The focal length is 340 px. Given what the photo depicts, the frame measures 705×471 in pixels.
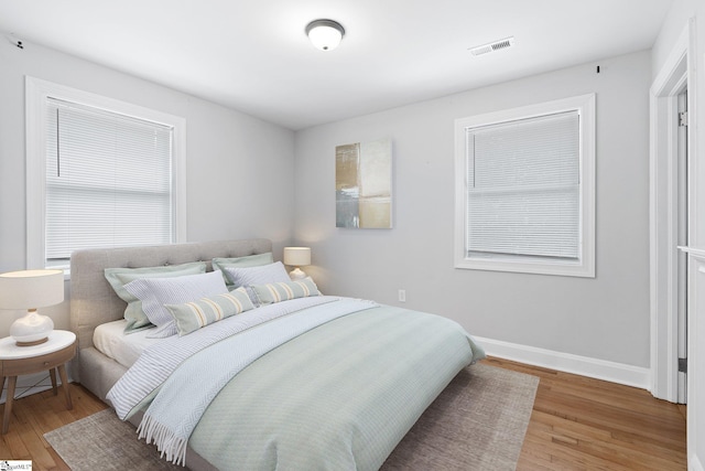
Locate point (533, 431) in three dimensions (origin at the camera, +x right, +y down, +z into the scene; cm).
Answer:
(106, 114, 200)

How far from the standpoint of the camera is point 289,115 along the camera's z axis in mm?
3914

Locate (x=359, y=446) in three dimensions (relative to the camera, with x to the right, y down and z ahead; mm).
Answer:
(28, 821, 1343)

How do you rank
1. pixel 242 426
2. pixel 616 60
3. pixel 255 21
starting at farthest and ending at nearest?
pixel 616 60 → pixel 255 21 → pixel 242 426

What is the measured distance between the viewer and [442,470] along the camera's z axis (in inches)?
66.3

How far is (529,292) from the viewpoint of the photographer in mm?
2990

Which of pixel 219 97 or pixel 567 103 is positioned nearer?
pixel 567 103

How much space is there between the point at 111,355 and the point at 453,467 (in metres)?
2.24

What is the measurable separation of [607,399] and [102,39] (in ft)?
14.0

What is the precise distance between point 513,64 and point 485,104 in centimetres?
46

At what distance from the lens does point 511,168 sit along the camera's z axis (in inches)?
122

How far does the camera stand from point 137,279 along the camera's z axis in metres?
2.54

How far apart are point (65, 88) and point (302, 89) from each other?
1.80 m

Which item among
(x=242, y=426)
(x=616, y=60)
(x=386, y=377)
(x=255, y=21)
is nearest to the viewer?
(x=242, y=426)

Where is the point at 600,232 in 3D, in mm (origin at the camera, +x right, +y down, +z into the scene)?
(1942, -26, 2689)

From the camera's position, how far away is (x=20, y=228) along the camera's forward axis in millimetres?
2365

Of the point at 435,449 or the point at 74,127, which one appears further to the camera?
the point at 74,127

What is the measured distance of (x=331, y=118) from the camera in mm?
4035

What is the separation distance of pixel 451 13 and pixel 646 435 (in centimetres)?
272

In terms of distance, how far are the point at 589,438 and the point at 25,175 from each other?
395 cm

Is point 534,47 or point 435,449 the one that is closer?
point 435,449

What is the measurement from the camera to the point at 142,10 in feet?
6.72

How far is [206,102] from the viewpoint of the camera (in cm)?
346
